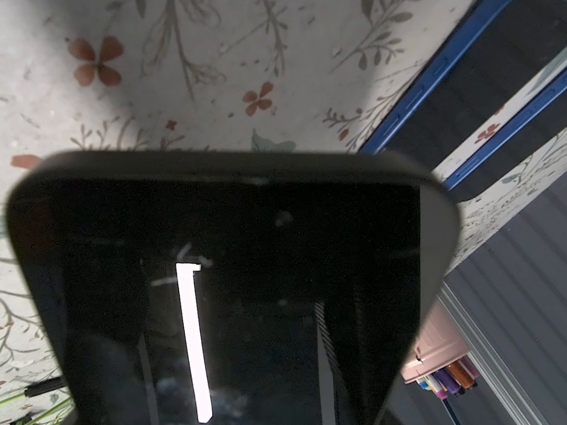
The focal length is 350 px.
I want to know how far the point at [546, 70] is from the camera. 0.226 meters.
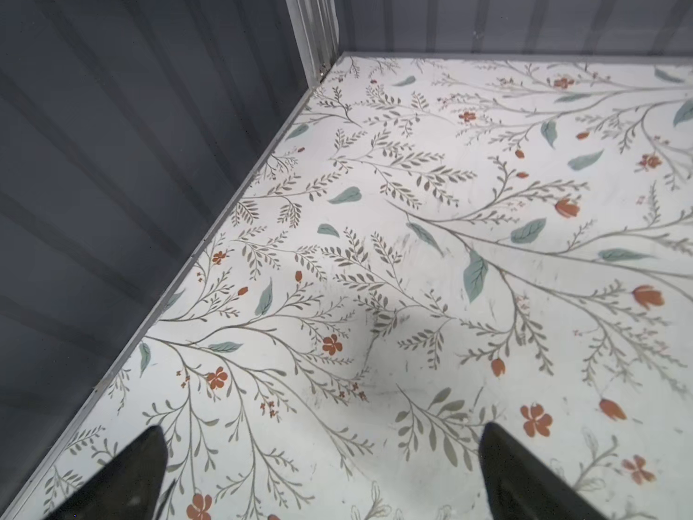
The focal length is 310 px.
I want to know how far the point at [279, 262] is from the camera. 0.274 meters.
